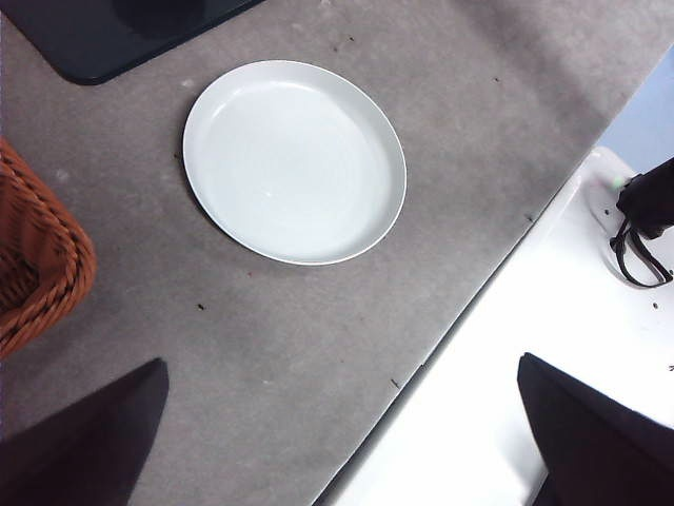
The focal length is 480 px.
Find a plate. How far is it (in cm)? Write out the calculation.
Location: (296, 158)
Opposite edges: (184, 162), (404, 162)
Size in pixels = 404 - 184 = 220 px
Real size: about 18.8 cm
Distance = focal length * real size / size in pixels = 480 * 18.8 / 220 = 41.0 cm
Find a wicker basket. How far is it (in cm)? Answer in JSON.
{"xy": [47, 258], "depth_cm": 29.0}
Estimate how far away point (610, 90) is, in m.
0.584
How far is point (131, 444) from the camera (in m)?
0.104
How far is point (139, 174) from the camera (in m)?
0.365
